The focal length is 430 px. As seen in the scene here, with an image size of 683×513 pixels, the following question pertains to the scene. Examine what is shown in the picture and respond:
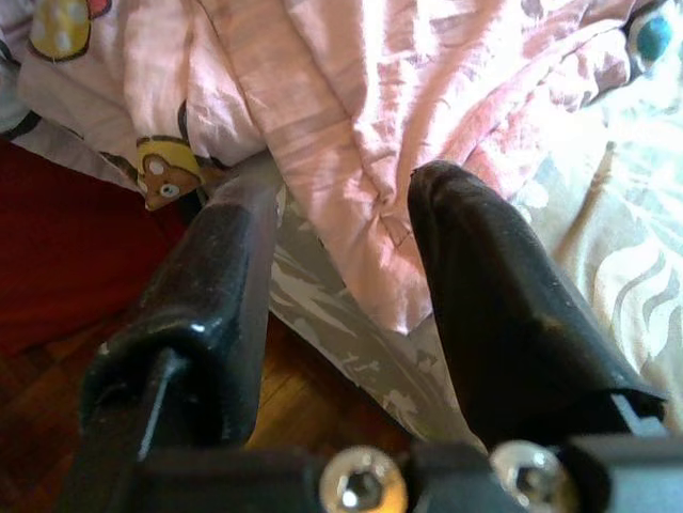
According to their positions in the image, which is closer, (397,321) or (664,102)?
(397,321)

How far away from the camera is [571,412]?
68mm

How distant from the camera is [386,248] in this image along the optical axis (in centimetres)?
25.8

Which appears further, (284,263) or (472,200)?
(284,263)

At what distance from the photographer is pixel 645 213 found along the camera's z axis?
0.879 ft

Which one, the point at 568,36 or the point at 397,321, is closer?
the point at 397,321

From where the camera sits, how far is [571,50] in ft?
0.965

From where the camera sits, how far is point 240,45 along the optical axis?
287mm

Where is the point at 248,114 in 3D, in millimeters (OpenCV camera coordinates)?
(-61, -93, 288)

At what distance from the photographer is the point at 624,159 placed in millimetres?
287

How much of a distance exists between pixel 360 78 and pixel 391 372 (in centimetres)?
25.1

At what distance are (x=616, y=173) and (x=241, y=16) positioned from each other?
273mm

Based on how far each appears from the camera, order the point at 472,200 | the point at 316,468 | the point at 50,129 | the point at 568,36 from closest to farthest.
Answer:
the point at 316,468 → the point at 472,200 → the point at 568,36 → the point at 50,129

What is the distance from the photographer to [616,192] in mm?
274

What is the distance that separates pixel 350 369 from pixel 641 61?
0.356 metres

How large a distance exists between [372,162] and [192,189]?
148 millimetres

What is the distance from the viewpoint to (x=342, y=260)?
10.76 inches

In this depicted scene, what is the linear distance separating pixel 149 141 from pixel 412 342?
226mm

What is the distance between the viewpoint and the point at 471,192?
0.076 meters

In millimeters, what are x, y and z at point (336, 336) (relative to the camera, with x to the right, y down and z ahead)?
(-1, 78, 392)

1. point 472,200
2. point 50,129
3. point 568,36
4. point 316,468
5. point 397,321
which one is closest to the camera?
point 316,468

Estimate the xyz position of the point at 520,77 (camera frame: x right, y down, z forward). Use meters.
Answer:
(0.122, -0.116, 0.280)

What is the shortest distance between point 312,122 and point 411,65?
7.4 cm
